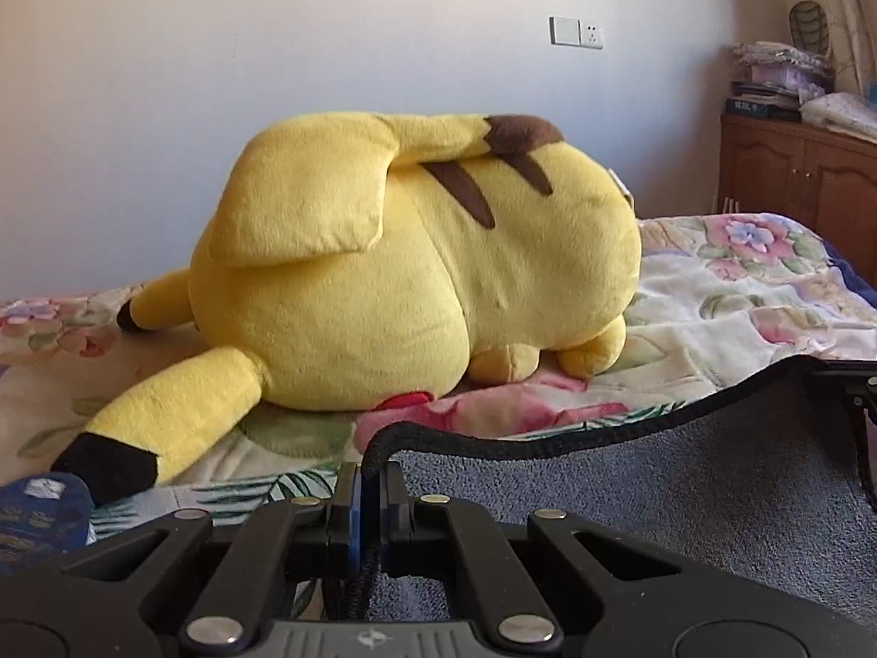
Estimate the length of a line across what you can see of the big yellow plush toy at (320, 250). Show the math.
Real size ≈ 22.1 cm
Edges: (287, 119), (362, 411)
Size in the image = √((362 − 287)² + (411 − 119)²) = 301 px
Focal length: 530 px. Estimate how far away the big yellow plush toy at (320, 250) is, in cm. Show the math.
Depth = focal length × real size / size in the image = 530 × 22.1 / 301 = 38.9 cm
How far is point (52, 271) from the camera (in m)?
1.329
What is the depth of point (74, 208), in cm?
126.4
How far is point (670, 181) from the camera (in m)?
1.447
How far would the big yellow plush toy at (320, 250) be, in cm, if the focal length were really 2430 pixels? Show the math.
Depth = focal length × real size / size in the image = 2430 × 22.1 / 301 = 178.4 cm
